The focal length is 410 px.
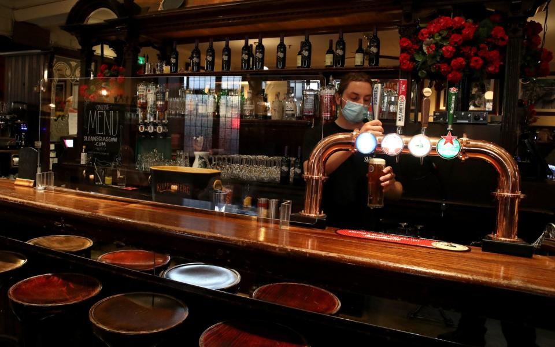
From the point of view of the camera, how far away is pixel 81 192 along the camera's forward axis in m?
2.33

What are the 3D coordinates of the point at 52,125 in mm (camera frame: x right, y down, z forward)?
(-1528, -328, 2775)

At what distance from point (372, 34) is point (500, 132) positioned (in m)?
1.50

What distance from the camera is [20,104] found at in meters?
7.46

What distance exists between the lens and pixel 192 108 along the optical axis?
7.71ft

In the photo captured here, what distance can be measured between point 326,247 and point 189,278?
2.15 ft

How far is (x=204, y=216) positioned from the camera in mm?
1857

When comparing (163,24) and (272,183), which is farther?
(163,24)

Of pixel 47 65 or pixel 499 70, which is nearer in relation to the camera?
pixel 499 70

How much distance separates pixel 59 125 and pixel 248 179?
4.84 feet

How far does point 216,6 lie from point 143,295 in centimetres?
328

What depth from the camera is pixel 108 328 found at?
4.45 feet

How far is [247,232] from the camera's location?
61.7 inches

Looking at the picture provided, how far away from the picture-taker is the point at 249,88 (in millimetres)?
2254

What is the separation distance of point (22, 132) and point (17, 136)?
105 mm

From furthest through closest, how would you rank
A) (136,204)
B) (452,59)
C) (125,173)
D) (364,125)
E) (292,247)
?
(452,59), (125,173), (136,204), (364,125), (292,247)

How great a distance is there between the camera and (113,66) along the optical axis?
5156mm

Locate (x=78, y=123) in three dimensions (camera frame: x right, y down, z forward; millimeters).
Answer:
(-1288, -324, 2646)

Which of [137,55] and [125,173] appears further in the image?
[137,55]

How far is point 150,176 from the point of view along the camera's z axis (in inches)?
89.3

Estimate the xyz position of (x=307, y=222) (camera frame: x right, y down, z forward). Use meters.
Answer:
(0.13, 0.21, 1.76)

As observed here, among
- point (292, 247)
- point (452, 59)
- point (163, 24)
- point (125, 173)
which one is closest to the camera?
point (292, 247)

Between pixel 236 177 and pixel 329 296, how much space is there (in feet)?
2.84
